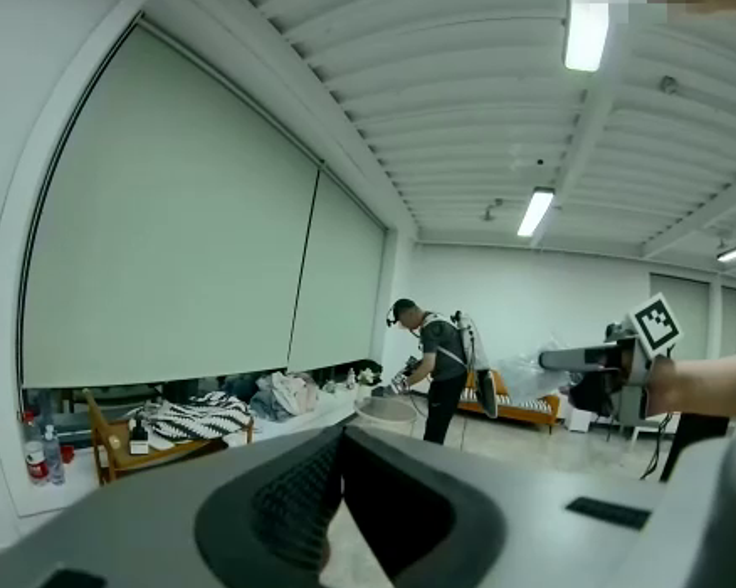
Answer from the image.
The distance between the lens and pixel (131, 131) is 2.6 ft.
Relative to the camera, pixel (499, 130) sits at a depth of 6.1 ft.
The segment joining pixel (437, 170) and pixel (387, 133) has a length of 2.5 ft.
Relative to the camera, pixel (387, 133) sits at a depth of 7.1 ft.
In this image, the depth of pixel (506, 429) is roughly 10.3 ft.
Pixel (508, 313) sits 12.5 ft from the camera.
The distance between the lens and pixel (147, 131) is 2.9 ft.
